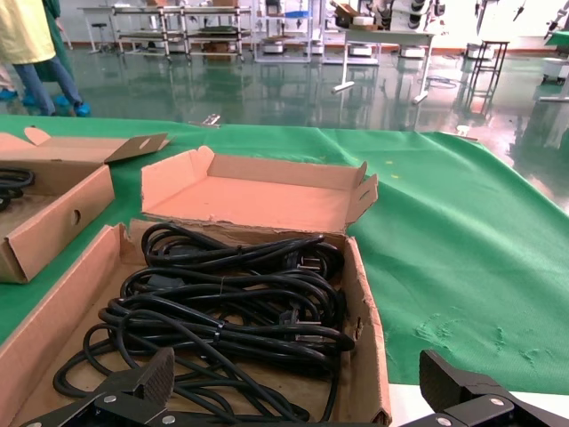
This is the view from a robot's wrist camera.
Does the point at (264, 285) or the point at (518, 165) sit farther from the camera? -> the point at (518, 165)
How far back from the lens is the point at (505, 96)? -> about 345 cm
Identify whichever of the point at (154, 109) and the point at (498, 343) lies farther from the camera. -> the point at (154, 109)
Looking at this photo, would you say the point at (546, 108) is nearer to the camera than the point at (172, 297)? (Y/N) -> N
